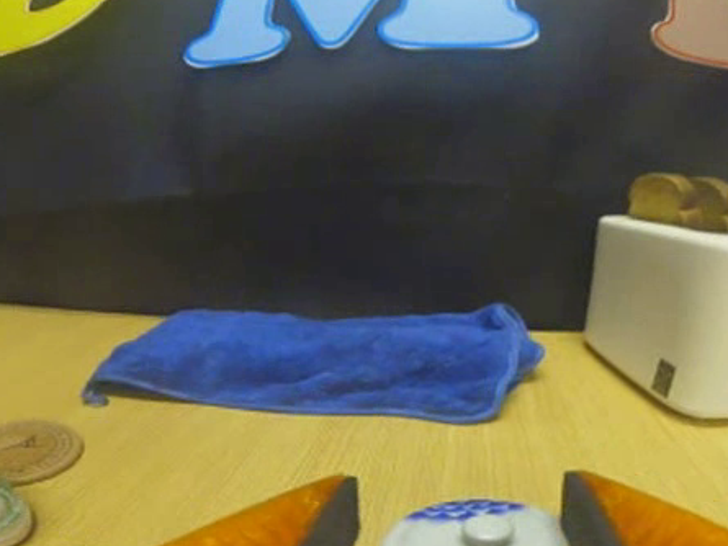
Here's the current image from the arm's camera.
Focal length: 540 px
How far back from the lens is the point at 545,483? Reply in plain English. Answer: Approximately 25.2 cm.
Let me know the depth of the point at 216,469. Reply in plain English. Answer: It's 26.9 cm away.
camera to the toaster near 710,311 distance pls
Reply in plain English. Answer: Roughly 28.7 cm from the viewpoint.
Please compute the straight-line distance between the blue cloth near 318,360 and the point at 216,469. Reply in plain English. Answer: The distance is about 13.2 cm.
